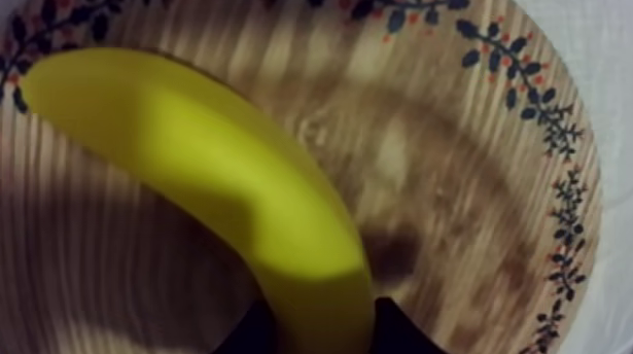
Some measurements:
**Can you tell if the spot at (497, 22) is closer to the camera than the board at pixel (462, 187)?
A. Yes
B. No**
A

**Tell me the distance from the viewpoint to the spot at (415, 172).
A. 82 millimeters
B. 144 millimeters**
B

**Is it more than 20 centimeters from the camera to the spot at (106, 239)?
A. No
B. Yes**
A

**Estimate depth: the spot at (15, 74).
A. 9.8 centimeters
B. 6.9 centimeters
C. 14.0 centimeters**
A

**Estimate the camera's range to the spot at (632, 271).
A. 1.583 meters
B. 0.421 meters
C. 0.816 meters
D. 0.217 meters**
D

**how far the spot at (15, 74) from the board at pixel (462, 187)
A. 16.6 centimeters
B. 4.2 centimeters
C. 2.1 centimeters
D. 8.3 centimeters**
A

